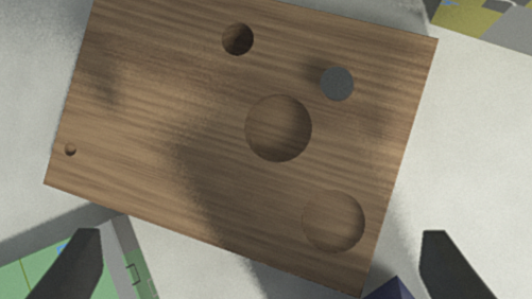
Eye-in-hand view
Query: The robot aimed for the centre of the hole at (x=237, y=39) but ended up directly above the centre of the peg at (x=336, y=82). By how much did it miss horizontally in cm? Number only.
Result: 4.3
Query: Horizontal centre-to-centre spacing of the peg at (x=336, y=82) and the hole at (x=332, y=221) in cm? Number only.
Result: 5.1
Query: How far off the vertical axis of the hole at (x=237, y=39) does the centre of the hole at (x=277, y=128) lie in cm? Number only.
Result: 3.9
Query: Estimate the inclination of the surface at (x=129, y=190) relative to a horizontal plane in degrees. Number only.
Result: 0
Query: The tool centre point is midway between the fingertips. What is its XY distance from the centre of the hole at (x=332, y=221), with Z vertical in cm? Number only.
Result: 1.5
